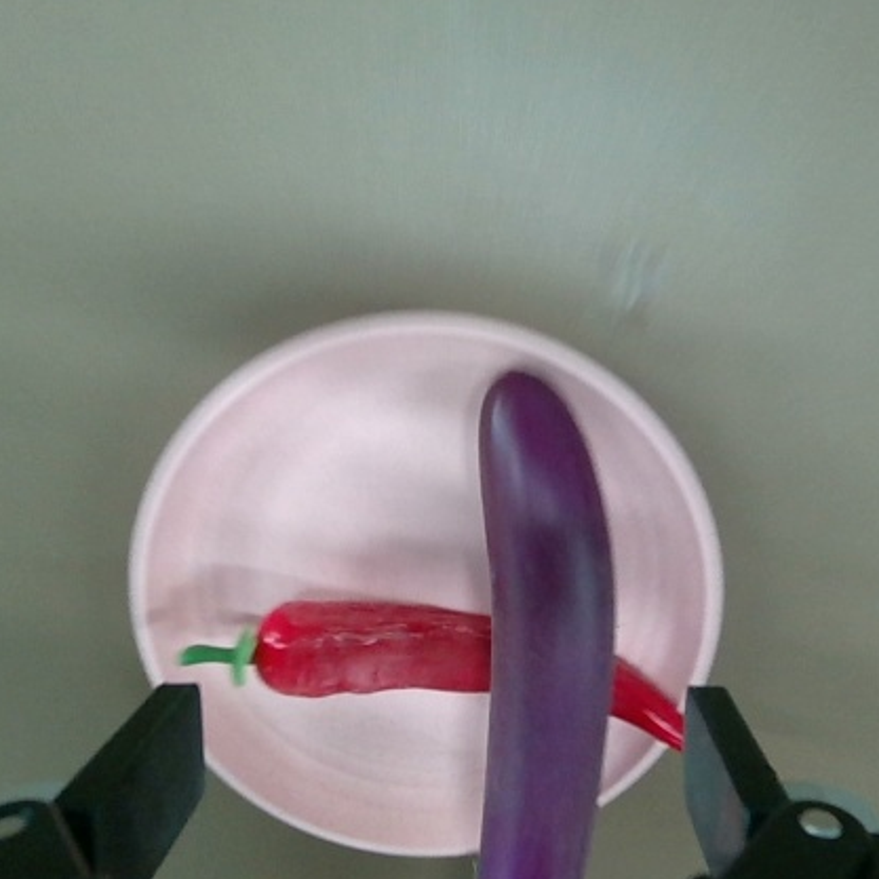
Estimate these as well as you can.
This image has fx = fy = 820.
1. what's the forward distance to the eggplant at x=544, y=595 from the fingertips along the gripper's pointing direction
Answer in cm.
In the pointing direction, the distance still to close between the jaws and the eggplant at x=544, y=595 is 9.2 cm.
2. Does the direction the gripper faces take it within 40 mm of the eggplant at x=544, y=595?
yes
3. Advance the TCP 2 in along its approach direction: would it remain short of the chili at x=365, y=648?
yes
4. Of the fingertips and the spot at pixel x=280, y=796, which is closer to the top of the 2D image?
The fingertips are nearer the top of the 2D image than the spot at pixel x=280, y=796.
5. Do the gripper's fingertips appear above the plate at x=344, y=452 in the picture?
No.
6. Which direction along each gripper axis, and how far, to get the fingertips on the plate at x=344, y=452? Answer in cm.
The TCP reaches the plate at x=344, y=452 after a tool-frame translation of 4.3 cm left, 3.1 cm up and 12.5 cm forward.
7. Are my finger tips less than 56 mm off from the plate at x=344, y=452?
no
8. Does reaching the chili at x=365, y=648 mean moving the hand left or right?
From the hand's current position, the chili at x=365, y=648 is to the left.
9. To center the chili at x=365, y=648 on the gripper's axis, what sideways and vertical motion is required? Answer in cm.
The in-plane displacement from the gripper axis to the chili at x=365, y=648 amounts to 3.7 cm left and 3.9 cm down.
